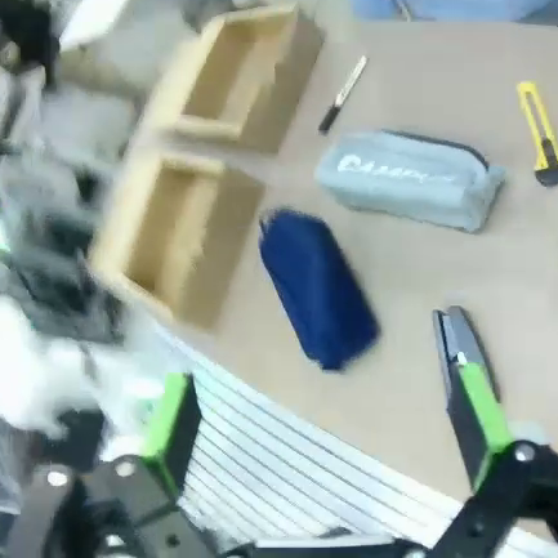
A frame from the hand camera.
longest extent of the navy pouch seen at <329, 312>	20.7 centimetres
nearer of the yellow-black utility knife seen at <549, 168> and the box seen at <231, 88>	The yellow-black utility knife
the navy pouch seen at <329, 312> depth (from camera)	51.5 centimetres
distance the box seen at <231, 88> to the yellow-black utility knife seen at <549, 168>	61.2 centimetres
